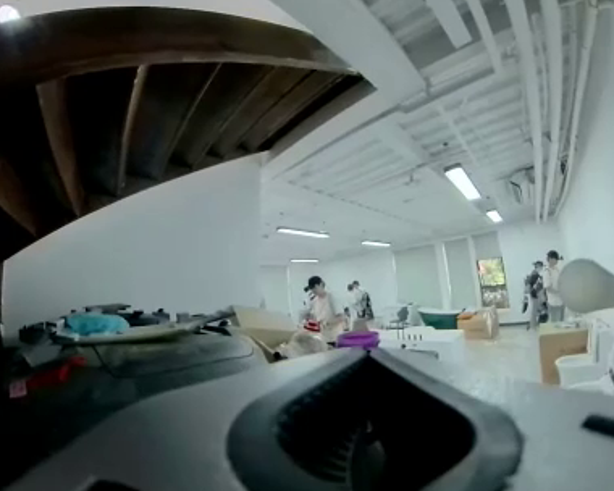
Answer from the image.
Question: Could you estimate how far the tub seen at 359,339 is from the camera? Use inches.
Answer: Maybe 32.4 in.

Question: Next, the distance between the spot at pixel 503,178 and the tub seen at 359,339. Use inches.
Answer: Estimated: 139.6 in.

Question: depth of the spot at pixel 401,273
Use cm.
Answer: Looks like 570.7 cm.

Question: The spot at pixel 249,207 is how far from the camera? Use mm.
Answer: 2169 mm from the camera.

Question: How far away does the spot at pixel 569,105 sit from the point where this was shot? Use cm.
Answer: About 109.4 cm.

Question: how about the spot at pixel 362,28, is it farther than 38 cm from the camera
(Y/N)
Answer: Y

